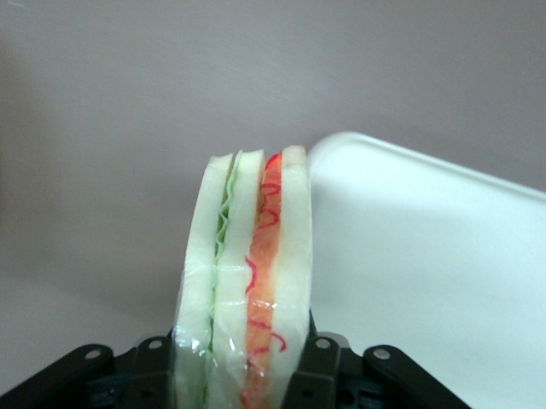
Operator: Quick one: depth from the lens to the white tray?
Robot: Close to 10.5 inches.
